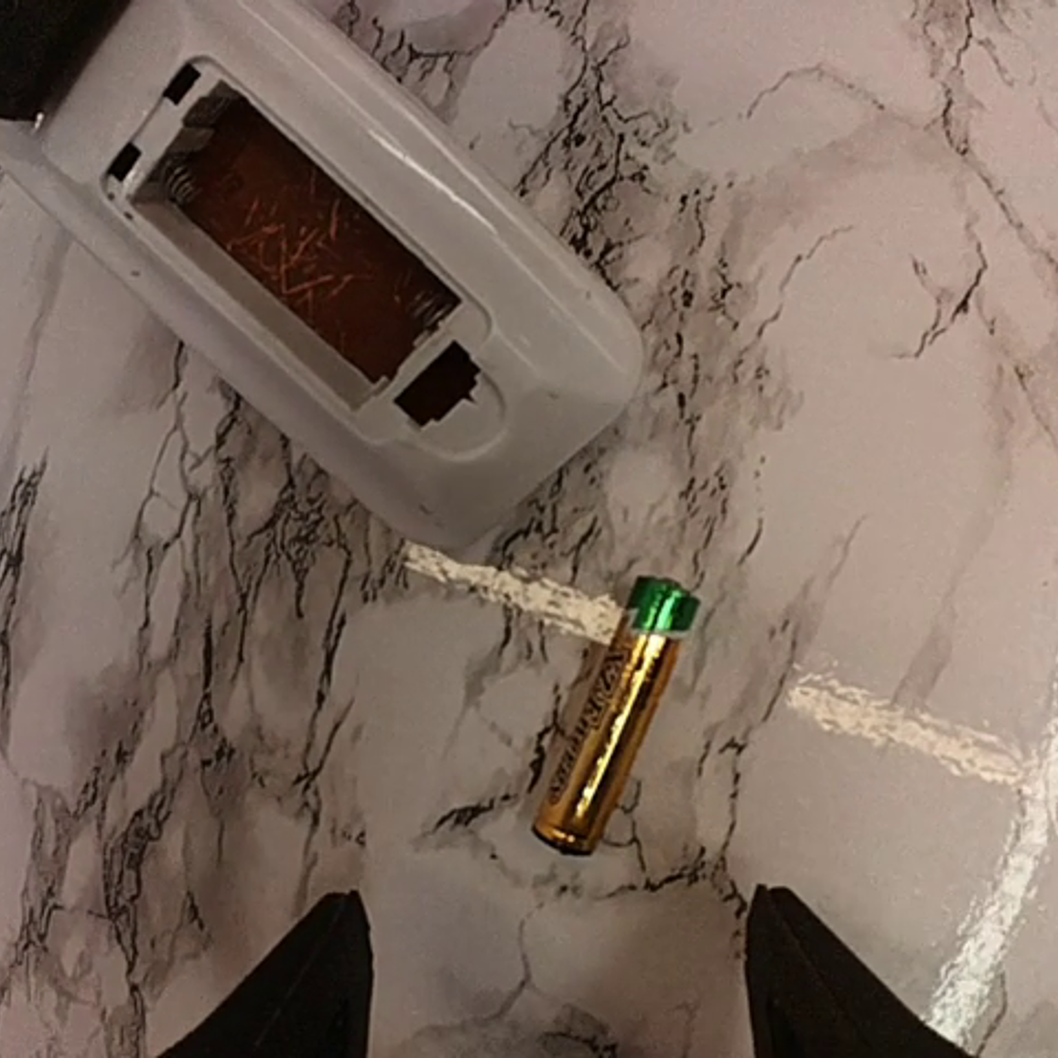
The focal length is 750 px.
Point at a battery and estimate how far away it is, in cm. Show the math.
Pixel: (640, 655)
Endpoints: (558, 848), (674, 583)
Span in the image = √((674 − 558)² + (848 − 583)²) = 289 px
True span ≈ 4.4 cm
Depth = focal length × true span / span in the image = 750 × 4.4 / 289 = 11.4 cm
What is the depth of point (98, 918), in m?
0.129
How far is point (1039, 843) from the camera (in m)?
0.093
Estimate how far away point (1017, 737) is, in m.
0.097
